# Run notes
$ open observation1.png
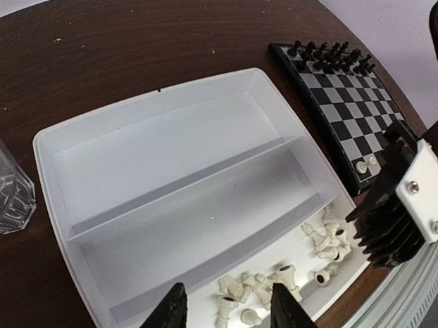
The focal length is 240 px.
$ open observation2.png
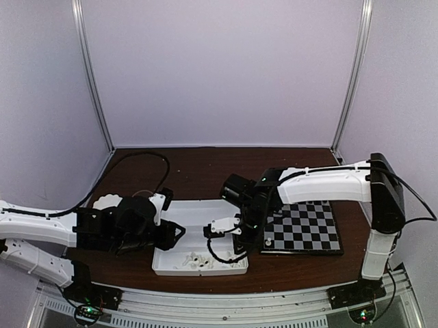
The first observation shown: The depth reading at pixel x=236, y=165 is 234 mm.
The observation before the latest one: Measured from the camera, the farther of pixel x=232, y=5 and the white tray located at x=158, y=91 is pixel x=232, y=5.
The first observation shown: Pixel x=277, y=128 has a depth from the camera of 291 mm.
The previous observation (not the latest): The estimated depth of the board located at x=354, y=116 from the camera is 338 mm.
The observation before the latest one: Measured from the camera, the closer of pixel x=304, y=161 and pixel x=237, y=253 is pixel x=237, y=253.
